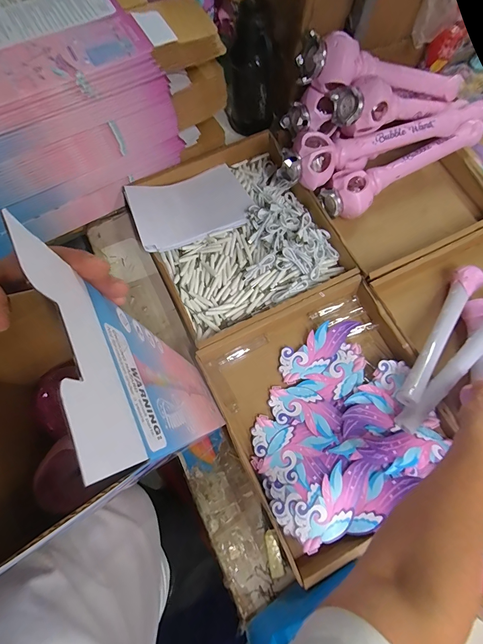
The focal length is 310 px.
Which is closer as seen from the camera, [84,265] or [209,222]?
[84,265]

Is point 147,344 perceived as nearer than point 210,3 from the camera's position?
Yes

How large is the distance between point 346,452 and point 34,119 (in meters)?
0.704

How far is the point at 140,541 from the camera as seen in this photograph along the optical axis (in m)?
0.336

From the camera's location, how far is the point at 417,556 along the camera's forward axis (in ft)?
0.853

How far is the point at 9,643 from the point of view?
0.162 meters

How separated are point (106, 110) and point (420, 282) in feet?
2.138

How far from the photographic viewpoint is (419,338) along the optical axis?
610 millimetres

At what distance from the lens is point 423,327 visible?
2.035 feet

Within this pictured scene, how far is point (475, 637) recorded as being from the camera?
48.7cm

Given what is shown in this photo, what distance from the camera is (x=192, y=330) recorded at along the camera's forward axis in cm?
57.8

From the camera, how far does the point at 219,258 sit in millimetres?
640

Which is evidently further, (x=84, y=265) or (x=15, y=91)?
(x=15, y=91)

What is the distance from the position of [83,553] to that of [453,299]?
2.140 feet

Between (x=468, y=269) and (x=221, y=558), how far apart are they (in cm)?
67.2

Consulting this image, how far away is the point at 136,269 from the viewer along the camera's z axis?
65.7 cm

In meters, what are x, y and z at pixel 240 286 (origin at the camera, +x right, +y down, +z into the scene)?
(-0.003, -0.072, 0.626)

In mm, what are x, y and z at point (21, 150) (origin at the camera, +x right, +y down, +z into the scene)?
(-341, -266, 488)

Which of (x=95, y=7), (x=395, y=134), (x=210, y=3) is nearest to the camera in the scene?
(x=95, y=7)

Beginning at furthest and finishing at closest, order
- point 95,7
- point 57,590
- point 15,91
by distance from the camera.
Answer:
point 95,7, point 15,91, point 57,590

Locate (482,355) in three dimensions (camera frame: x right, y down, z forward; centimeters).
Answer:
(40.6, 5.6, 53.0)

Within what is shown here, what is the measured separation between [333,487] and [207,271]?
1.452 ft

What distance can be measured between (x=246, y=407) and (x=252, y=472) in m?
0.109
